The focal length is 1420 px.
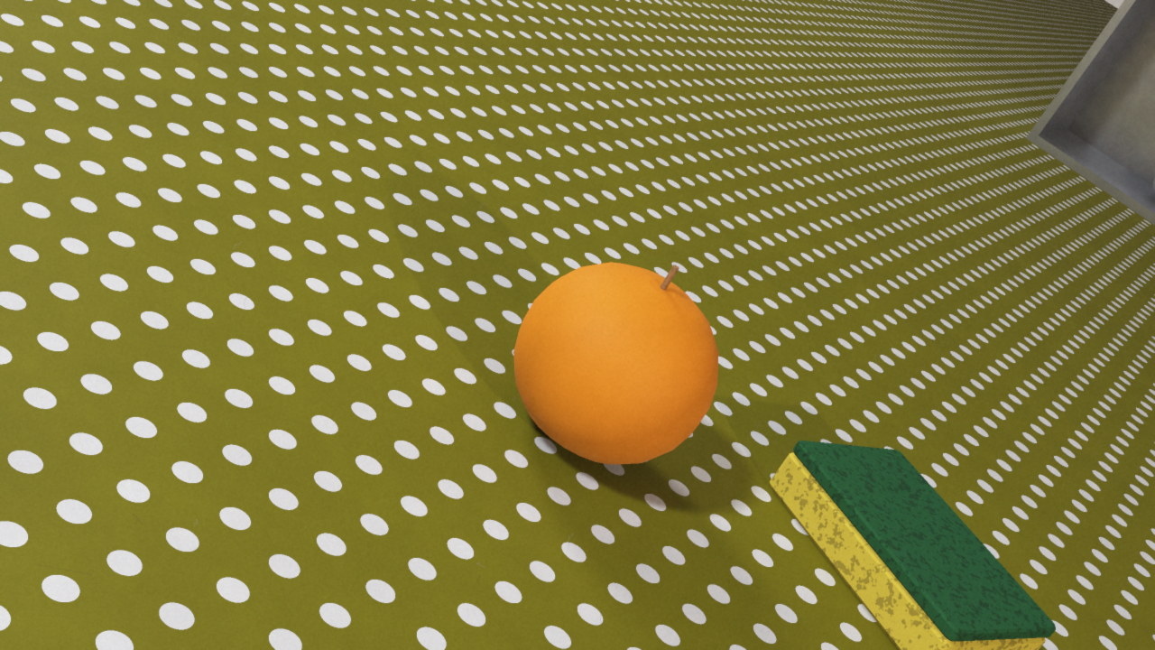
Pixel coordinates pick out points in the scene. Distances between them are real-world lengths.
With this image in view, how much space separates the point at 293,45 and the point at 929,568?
16.92 inches

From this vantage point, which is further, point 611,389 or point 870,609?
point 870,609

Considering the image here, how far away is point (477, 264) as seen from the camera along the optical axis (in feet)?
2.13

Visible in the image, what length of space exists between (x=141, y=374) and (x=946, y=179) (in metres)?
0.96

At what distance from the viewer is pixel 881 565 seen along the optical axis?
22.08 inches

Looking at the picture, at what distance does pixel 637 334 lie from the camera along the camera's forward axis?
0.51 m

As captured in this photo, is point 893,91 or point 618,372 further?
point 893,91

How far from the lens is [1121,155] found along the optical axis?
1.79 metres

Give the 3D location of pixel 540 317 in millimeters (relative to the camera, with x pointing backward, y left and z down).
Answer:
(-528, 14, -3)

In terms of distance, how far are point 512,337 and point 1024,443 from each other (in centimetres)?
35.5

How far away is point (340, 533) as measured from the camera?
0.44 m

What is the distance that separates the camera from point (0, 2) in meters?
0.63

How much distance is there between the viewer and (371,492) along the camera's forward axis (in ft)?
1.53

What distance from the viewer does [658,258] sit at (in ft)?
2.52

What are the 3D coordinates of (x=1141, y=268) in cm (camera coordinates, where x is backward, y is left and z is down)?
(-138.1, -54.9, -5.5)

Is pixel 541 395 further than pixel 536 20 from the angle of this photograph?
No

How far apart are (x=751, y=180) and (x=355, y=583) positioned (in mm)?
606
